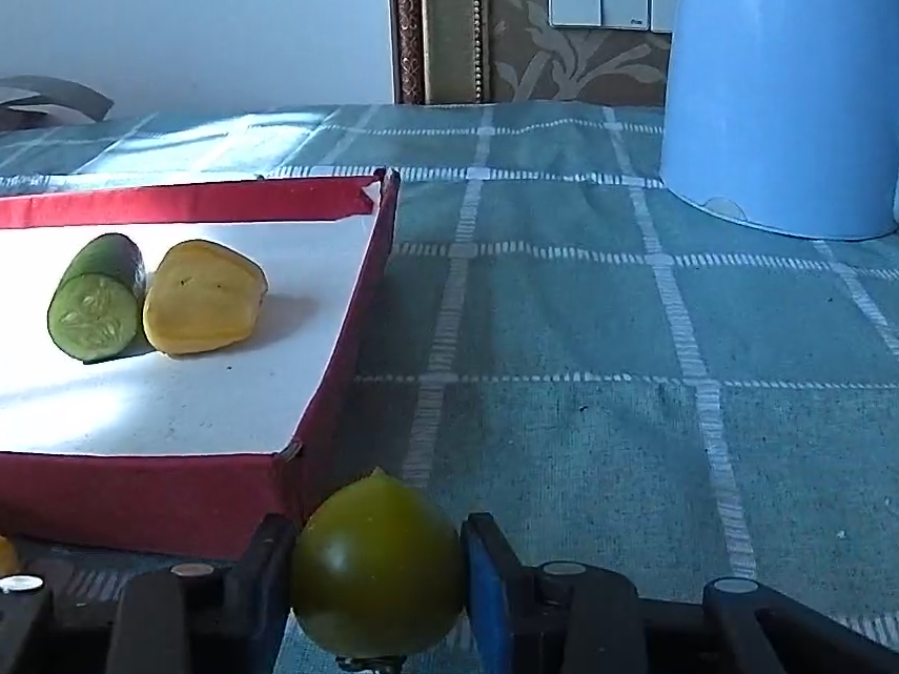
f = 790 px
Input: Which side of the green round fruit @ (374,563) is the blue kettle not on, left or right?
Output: left
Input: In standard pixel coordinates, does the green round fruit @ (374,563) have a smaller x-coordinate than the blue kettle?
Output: yes
